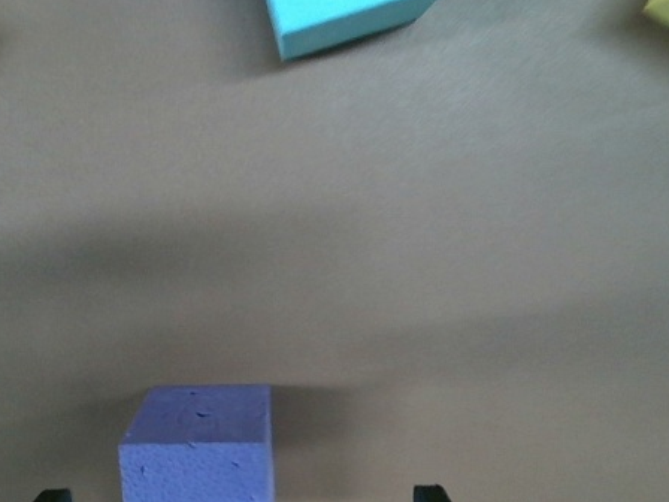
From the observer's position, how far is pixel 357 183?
0.878 ft

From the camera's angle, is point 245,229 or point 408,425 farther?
point 408,425

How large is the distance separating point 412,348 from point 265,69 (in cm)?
14.6

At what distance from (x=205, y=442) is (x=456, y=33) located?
0.202 metres

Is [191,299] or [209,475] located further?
[191,299]

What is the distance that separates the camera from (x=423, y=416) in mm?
287

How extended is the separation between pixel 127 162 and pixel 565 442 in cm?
25.3

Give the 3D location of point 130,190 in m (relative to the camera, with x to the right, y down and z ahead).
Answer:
(-0.094, -0.028, 0.261)

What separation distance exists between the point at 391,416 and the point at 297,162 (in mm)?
132

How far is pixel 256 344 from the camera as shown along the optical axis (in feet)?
0.908

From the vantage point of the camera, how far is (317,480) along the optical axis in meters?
0.290

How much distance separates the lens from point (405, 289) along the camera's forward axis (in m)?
0.277

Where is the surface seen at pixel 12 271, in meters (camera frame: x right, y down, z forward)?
(-0.154, 0.009, 0.263)

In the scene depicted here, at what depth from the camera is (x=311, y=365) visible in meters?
0.280

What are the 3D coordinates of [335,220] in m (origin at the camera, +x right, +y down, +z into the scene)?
(0.000, -0.014, 0.269)

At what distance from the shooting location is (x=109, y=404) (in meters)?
0.276

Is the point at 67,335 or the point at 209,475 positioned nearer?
the point at 209,475

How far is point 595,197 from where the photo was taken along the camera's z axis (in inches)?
10.86

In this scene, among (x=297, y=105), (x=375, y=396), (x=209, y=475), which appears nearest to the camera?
(x=209, y=475)

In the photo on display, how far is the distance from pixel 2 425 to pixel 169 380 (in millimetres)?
91

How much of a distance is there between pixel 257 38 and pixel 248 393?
0.529 ft

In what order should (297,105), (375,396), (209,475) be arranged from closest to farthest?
(209,475)
(297,105)
(375,396)

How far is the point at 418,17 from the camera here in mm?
244
